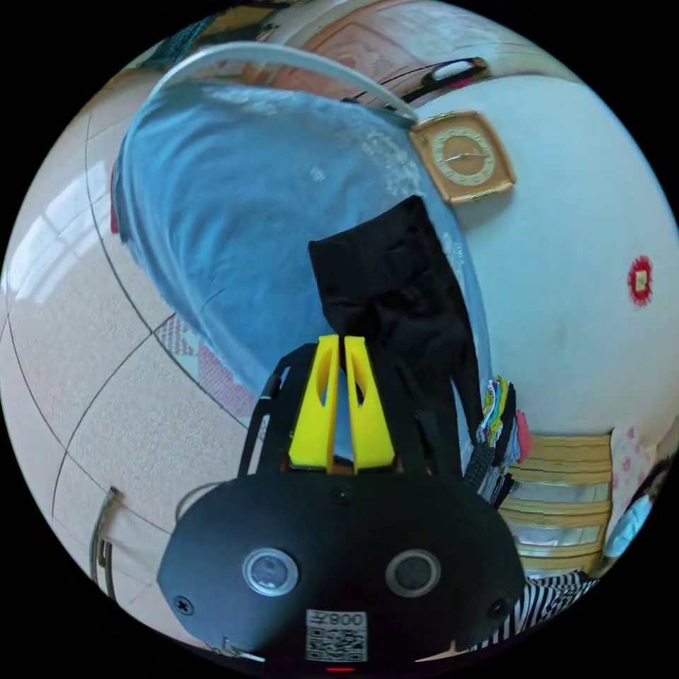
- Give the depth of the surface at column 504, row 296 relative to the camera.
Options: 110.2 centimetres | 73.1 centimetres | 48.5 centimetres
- 110.2 centimetres
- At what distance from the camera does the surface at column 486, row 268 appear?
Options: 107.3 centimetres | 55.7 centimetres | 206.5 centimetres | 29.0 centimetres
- 107.3 centimetres
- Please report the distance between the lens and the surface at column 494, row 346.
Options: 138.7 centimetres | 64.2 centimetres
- 138.7 centimetres
